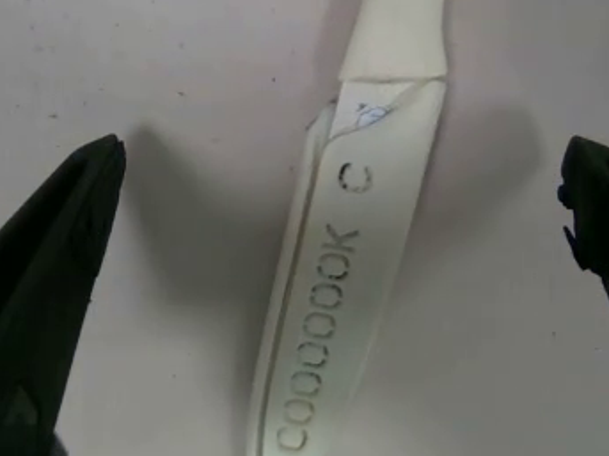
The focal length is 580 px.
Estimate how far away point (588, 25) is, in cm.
13.1
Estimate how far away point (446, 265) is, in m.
0.14
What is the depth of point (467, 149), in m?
0.13
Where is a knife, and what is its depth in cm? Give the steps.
Position in the image: (368, 233)
Edges: (306, 142), (424, 175)
Span in pixels = sqrt((424 - 306)^2 + (175 - 142)^2) = 123 px
Physical span: about 2.6 cm
Depth = focal length * physical span / span in pixels = 580 * 2.6 / 123 = 12.3 cm
